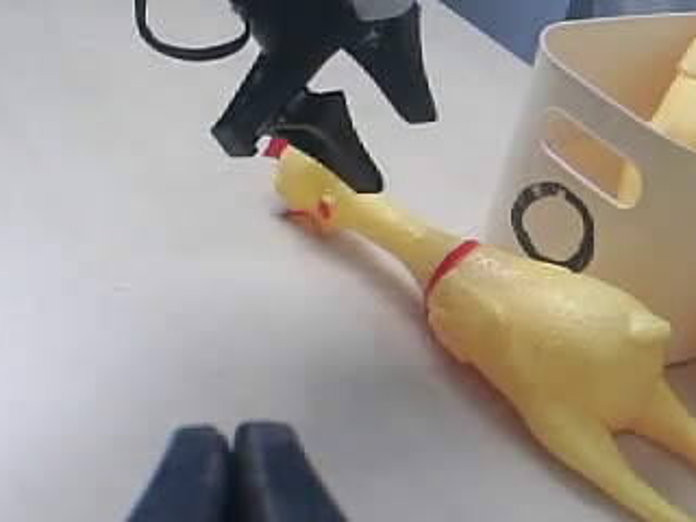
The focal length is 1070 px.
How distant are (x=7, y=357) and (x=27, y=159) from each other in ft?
0.617

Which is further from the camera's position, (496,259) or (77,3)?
(77,3)

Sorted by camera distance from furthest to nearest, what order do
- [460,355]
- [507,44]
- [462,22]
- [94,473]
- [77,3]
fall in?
[507,44] → [462,22] → [77,3] → [460,355] → [94,473]

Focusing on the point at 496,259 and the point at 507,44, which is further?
the point at 507,44

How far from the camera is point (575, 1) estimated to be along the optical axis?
1.366 metres

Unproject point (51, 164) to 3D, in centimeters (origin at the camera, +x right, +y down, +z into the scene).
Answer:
(-19.1, -6.2, 67.4)

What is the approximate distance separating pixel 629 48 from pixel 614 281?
0.590 feet

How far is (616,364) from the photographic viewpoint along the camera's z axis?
21.45 inches

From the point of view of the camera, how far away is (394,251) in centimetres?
62.7

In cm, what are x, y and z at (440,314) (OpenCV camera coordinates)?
(4.9, 2.9, 59.1)

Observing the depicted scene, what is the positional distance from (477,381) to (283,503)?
51.2cm

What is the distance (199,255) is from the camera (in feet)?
2.078

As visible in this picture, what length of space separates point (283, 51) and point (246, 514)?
0.396 metres

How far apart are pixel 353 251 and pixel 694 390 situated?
210 millimetres

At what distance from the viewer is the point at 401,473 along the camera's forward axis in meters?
0.531

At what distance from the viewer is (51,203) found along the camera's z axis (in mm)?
640

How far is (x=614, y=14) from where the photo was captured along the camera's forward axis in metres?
1.291

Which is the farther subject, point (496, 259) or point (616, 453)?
point (496, 259)

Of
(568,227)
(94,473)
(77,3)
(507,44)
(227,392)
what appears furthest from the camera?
(507,44)

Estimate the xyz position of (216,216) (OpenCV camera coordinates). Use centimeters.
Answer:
(-8.3, -2.8, 67.1)

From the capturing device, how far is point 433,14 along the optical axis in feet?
3.395

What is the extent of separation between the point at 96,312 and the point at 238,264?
9.9cm

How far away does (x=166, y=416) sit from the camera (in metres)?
0.522
